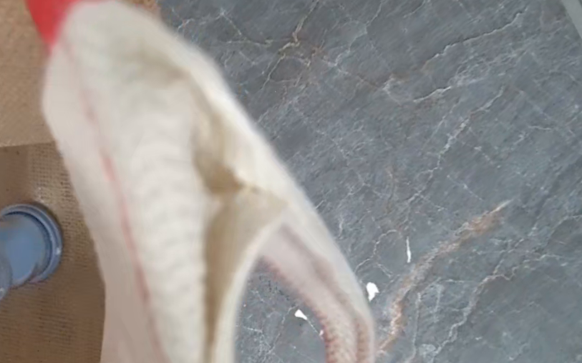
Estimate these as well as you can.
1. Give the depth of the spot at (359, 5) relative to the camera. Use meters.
0.368m
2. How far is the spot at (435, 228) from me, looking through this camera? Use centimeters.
33.9cm
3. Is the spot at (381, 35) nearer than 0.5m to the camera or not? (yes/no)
yes
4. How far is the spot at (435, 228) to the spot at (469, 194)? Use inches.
1.2in
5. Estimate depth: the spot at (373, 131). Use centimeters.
34.8cm
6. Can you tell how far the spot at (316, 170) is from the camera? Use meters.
0.337m
